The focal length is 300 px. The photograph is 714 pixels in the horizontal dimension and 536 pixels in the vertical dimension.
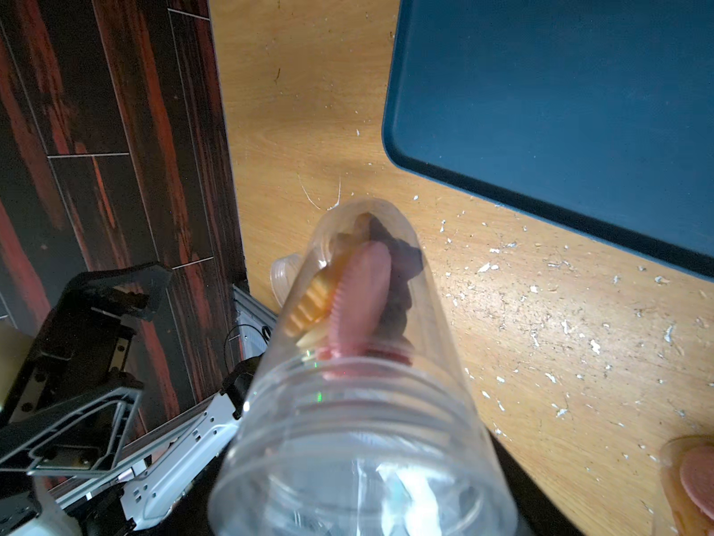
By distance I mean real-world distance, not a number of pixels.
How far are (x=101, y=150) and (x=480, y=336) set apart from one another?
672mm

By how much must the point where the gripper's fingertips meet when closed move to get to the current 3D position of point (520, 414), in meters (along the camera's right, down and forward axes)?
(0.169, 0.090, 0.215)

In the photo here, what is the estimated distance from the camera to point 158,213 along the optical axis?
2.015ft

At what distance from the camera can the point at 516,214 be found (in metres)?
0.262

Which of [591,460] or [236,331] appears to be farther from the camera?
[236,331]

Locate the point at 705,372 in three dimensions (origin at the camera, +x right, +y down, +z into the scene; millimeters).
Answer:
(239, 67, 206)

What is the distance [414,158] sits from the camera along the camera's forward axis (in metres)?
0.312

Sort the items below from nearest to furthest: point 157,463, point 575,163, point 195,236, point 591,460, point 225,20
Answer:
point 575,163
point 591,460
point 157,463
point 225,20
point 195,236

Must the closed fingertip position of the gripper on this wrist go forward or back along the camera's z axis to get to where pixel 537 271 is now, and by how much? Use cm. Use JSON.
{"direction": "forward", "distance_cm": 16.7}

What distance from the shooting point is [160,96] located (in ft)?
1.853

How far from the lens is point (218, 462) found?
7.7 centimetres

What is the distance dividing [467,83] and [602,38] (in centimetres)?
9.0

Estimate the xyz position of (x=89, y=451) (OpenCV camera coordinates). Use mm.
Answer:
(-174, 111, 194)

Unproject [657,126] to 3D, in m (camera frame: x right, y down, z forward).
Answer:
(0.189, -0.083, 0.188)

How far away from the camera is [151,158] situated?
22.89 inches

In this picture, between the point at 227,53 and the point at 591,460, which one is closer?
the point at 591,460

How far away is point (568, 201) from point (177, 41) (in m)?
0.698

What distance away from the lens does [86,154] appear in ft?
1.686

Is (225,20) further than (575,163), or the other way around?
(225,20)

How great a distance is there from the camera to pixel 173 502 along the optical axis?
0.437m

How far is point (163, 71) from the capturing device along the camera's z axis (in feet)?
1.829

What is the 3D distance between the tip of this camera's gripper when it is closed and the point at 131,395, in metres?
0.180

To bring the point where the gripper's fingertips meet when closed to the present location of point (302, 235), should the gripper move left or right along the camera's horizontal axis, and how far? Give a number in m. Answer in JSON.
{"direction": "left", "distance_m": 0.091}

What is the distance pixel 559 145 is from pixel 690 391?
0.188 metres

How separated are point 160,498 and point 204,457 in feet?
0.224

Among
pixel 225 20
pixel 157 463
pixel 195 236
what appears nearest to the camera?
pixel 157 463

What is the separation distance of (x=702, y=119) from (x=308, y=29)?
38.2 cm
